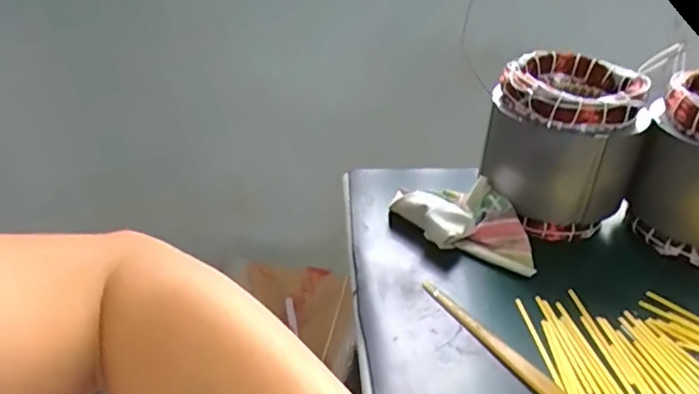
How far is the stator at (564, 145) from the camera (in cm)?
61.3
